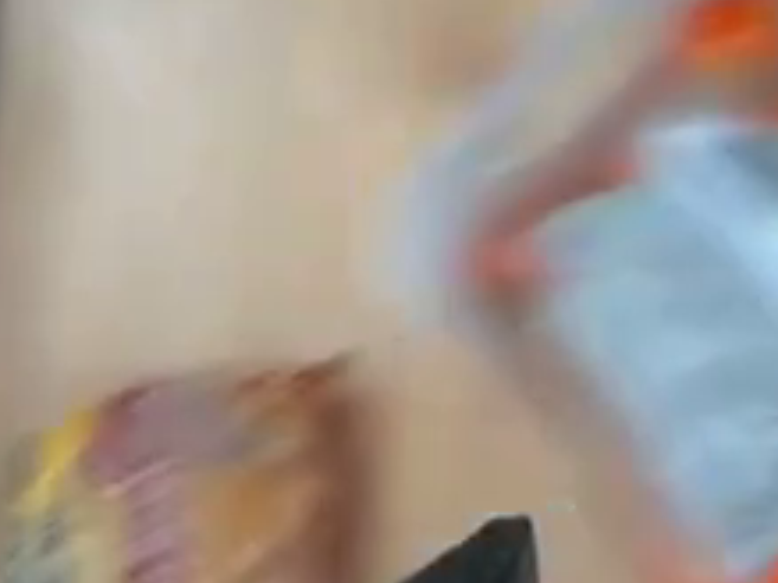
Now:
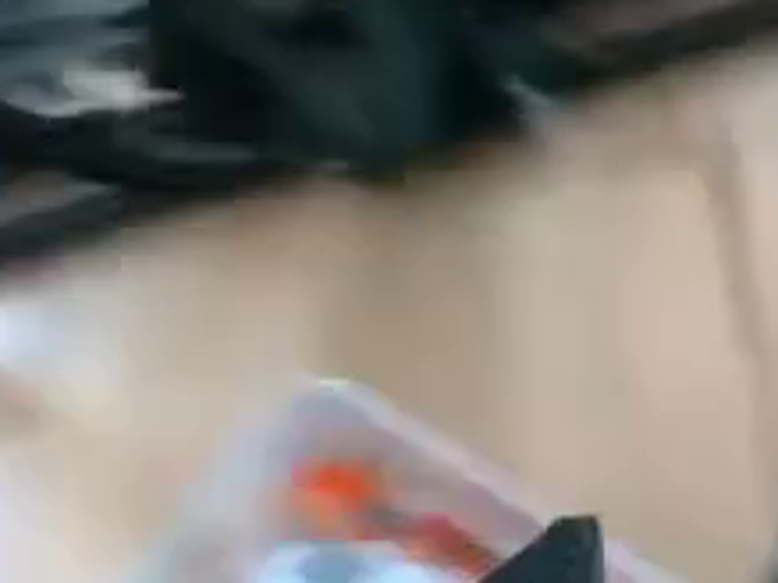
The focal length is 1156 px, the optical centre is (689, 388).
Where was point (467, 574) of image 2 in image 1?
out of view
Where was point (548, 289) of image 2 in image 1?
out of view
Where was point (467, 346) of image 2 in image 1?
out of view
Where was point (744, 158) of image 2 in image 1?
out of view
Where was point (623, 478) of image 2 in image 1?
out of view
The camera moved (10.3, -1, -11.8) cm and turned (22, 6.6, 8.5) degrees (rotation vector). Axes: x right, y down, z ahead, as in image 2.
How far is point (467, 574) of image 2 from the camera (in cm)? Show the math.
Match in image 1: out of view, so can't triangulate
Depth ≈ 39.0 cm
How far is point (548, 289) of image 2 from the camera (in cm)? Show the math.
Match in image 1: out of view, so can't triangulate
Depth ≈ 50.8 cm
